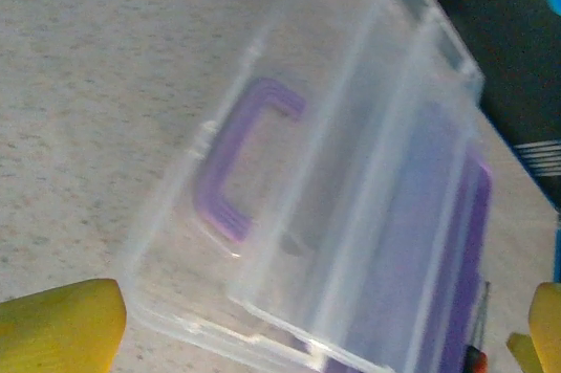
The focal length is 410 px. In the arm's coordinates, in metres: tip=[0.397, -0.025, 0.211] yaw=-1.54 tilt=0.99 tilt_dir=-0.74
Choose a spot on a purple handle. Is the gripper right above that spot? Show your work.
Purple handle: at (264, 91)
Going straight down, the gripper lands at: (72, 255)
Gap right in the image: about 0.128 m
Gap up in the image: about 0.125 m
Image right, in the arm's axes = (cos(yaw), sin(yaw)) = (cos(-1.54), sin(-1.54)) = (0.031, -1.000)
Image up, in the arm's axes = (-sin(yaw), cos(yaw)) = (1.000, 0.031)
Move = gap right * image right + gap up * image up = 0.128 * (0.031, -1.000) + 0.125 * (1.000, 0.031) = (0.129, -0.124) m
Target = tip + move = (0.397, -0.025) + (0.129, -0.124) = (0.526, -0.149) m
Distance to move = sqrt(0.129^2 + (-0.124)^2) = 0.179 m
Lined up (within 0.02 m)? 0.179 >= 0.02, so no
